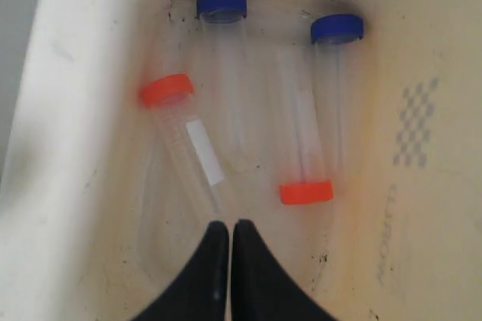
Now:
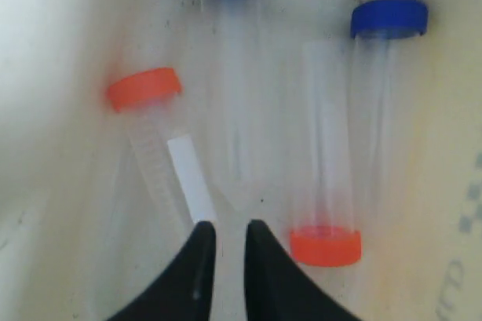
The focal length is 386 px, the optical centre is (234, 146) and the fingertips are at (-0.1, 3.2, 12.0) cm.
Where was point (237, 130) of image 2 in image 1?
[235, 116]
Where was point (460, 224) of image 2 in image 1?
[393, 160]
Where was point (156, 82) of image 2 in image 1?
[175, 84]
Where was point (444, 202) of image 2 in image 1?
[385, 150]
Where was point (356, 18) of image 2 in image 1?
[314, 30]
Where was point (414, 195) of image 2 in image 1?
[368, 151]
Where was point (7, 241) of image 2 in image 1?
[87, 184]
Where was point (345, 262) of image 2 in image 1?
[320, 198]
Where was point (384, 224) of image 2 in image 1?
[349, 174]
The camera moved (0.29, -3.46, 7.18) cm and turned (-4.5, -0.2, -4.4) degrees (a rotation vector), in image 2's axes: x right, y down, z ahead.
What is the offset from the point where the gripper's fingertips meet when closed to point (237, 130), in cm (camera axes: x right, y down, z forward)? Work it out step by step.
In image 1: (235, 116)
Lens distortion: small
Without the rotation = (235, 116) rotated by (4.5, 0.2, 4.4) degrees = (240, 85)
Shift in y = 85 − 130 = -45 px
Pixels from centre = 85 − 146 = -61 px
Depth = (focal length × move down − pixels from centre × move ahead) / shift = (386 × (-3.46) − (-61) × 7.18) / (-45) = (-1335.56 − (-437.98)) / (-45) = -897.58 / (-45) = 19.9 cm
Right of the camera = (x − centre x) × depth / focal length = (237 − 234) × 19.9 / 386 = 0.2 cm
Down from the camera = (y − centre y) × depth / focal length = (130 − 146) × 19.9 / 386 = -0.8 cm
From the fingertips = (right, down, depth) − fingertips = (0.2, -0.8, 19.9) − (-0.1, 3.2, 12.0) = (0.3, -4.0, 7.9) cm
If I closed now, would that point be between the fingertips? no
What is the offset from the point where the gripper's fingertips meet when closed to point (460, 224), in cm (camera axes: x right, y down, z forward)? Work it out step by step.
In image 1: (393, 160)
Lens distortion: small
Without the rotation = (393, 160) rotated by (4.5, 0.2, 4.4) degrees = (394, 142)
Shift in y = 142 − 224 = -82 px
Pixels from centre = 142 − 146 = -4 px
Depth = (focal length × move down − pixels from centre × move ahead) / shift = (386 × (-3.46) − (-4) × 7.18) / (-82) = (-1335.56 − (-28.72)) / (-82) = -1306.84 / (-82) = 15.9 cm
Right of the camera = (x − centre x) × depth / focal length = (460 − 234) × 15.9 / 386 = 9.3 cm
Down from the camera = (y − centre y) × depth / focal length = (224 − 146) × 15.9 / 386 = 3.2 cm
From the fingertips = (right, down, depth) − fingertips = (9.3, 3.2, 15.9) − (-0.1, 3.2, 12.0) = (9.4, 0.0, 3.9) cm
If I closed now, would that point be between the fingertips? no
